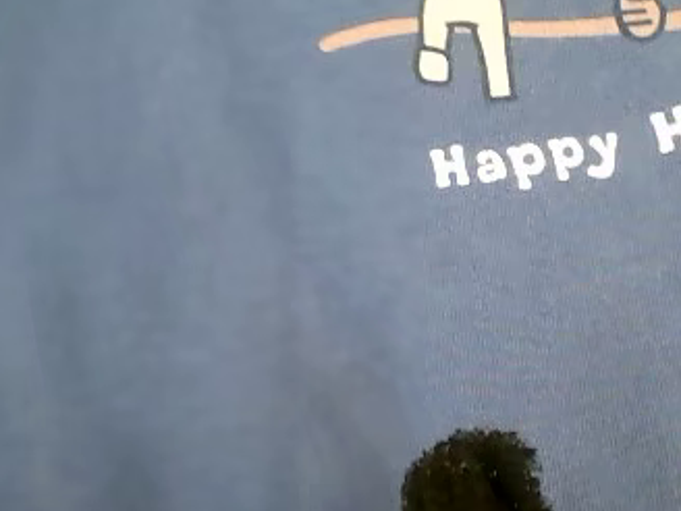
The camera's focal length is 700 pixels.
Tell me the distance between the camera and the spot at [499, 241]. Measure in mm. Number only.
138
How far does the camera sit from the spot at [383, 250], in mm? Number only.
141
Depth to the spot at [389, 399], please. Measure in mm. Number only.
133
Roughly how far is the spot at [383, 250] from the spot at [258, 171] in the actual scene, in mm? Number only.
32
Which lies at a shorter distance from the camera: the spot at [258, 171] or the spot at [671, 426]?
spot at [671, 426]
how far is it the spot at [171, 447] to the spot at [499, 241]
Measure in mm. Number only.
74
